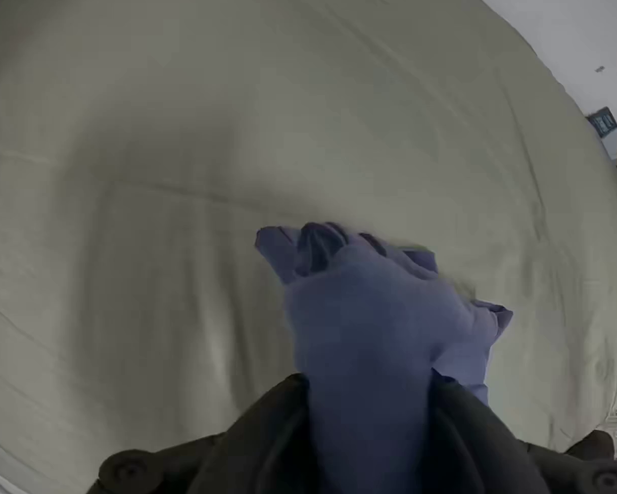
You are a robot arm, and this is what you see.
Which has the lower depth value, the spot at <223, 74> or the spot at <586, 393>?
a: the spot at <586, 393> b: the spot at <223, 74>
Answer:
b: the spot at <223, 74>
closer one? the spot at <445, 17> / the spot at <228, 28>
a: the spot at <445, 17> b: the spot at <228, 28>
Answer:
b: the spot at <228, 28>
Is it the case that the spot at <507, 359> is closer to the camera than the spot at <163, 349>?
a: No b: Yes
Answer:
a: No
distance camera the spot at <539, 45>
a: 0.059 metres b: 0.607 metres c: 0.279 metres d: 0.128 metres
Answer:
b: 0.607 metres
